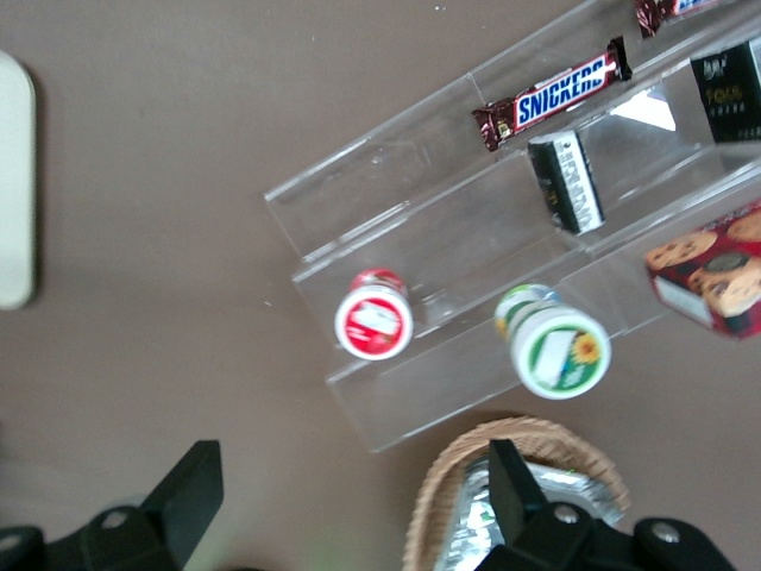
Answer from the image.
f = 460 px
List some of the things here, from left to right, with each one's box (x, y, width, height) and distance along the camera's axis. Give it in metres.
- white plastic object: [0, 51, 36, 258]; 0.462 m
- clear acrylic display stand: [265, 0, 496, 451]; 0.480 m
- red white round container: [334, 269, 80, 91]; 0.337 m
- wicker basket: [403, 418, 226, 153]; 0.516 m
- silver foil package: [435, 458, 188, 113]; 0.509 m
- snickers chocolate bar: [472, 37, 159, 114]; 0.422 m
- white plastic object: [495, 284, 116, 116]; 0.274 m
- snickers chocolate bar: [528, 131, 76, 103]; 0.333 m
- red cookie box: [644, 200, 117, 138]; 0.275 m
- small black box: [691, 38, 70, 105]; 0.330 m

